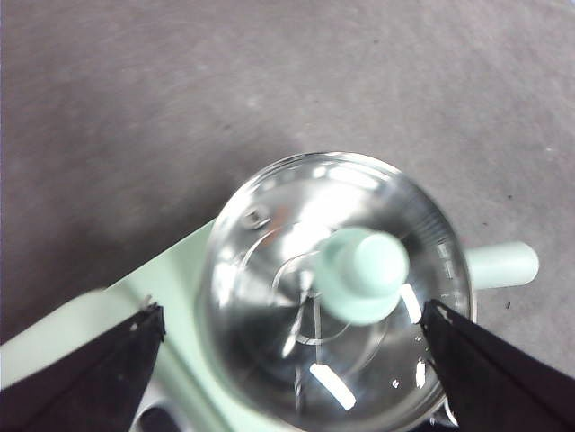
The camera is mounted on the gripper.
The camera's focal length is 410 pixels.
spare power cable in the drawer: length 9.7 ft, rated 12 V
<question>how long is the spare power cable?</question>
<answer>9.7 ft</answer>
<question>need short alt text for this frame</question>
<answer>Gripper above lidded mint-green cookware</answer>
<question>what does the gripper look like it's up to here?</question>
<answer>It seems to be reaching for or placing a lid on some cookware.</answer>
<question>Estimate the distance between the camera and the knob near (x=361, y=273). I need it in millimeters. No need to be exact.</question>
<answer>187</answer>
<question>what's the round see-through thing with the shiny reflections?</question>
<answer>It's a glass lid with a pale green knob on top.</answer>
